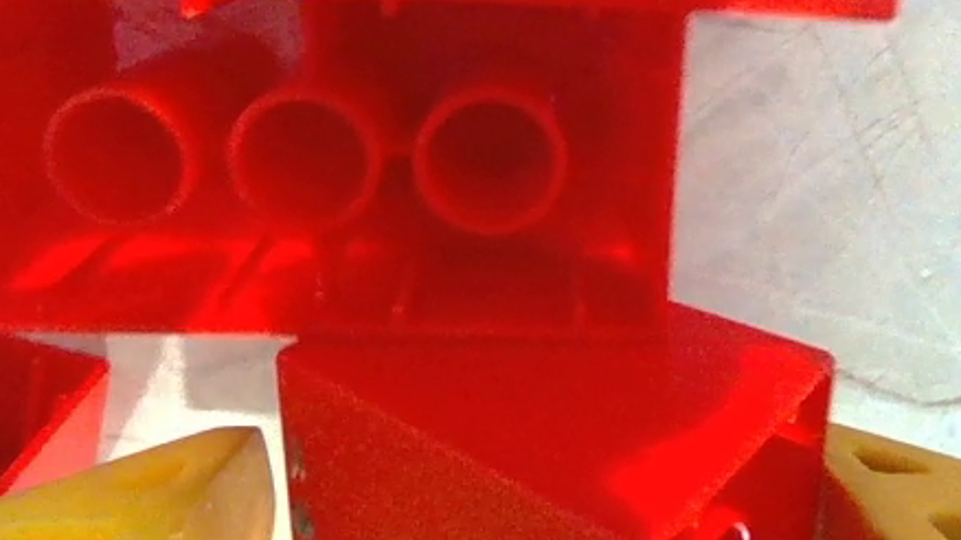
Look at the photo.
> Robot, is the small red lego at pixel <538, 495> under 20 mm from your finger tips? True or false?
false
